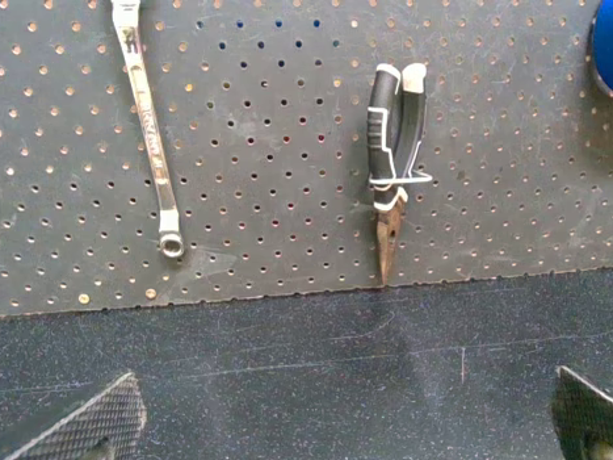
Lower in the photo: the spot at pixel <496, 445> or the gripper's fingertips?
the spot at pixel <496, 445>
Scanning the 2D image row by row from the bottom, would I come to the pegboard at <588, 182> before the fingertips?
no
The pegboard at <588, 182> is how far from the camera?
0.360m
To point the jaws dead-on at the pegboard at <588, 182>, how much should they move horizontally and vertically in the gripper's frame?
right: 0.196m, down: 0.045m
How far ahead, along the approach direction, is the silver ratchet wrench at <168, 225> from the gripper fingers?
0.206m
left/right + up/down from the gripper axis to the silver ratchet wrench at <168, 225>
left: 0.138m, down: 0.058m
